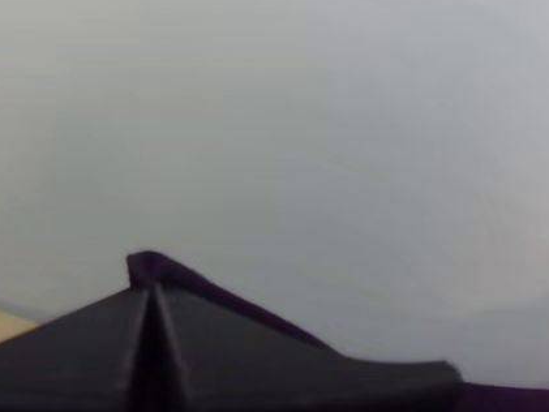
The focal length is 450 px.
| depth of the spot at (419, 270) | 44 cm |
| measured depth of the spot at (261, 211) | 38 cm |
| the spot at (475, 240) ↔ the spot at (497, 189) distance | 6 cm |
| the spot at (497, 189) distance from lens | 41 cm |
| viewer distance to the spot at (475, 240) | 43 cm |
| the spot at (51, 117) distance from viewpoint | 31 cm |
